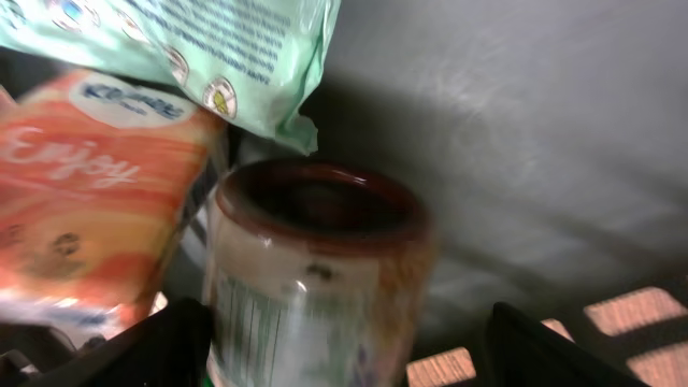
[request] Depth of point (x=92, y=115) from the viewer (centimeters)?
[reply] 10.3 centimeters
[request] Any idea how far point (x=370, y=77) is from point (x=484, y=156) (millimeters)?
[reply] 54 millimeters
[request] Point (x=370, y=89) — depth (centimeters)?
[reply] 13.1 centimeters
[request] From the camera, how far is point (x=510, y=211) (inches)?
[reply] 5.7 inches
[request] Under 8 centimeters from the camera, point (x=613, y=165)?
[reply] no
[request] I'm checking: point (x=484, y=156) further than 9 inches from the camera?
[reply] no
